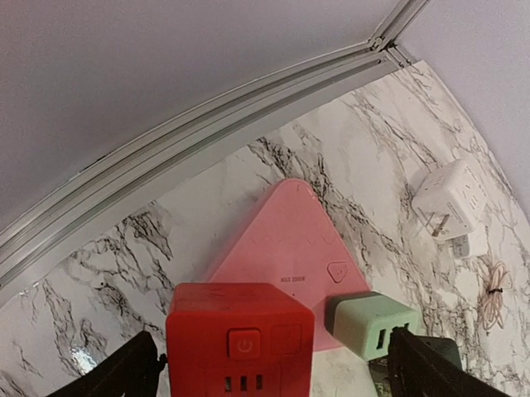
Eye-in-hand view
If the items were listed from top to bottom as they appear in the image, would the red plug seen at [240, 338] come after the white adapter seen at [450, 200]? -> yes
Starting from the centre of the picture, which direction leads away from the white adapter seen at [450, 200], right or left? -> left
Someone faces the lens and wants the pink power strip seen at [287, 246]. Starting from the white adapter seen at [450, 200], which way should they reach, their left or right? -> right
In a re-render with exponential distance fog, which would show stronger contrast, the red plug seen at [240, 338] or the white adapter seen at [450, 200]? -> the red plug
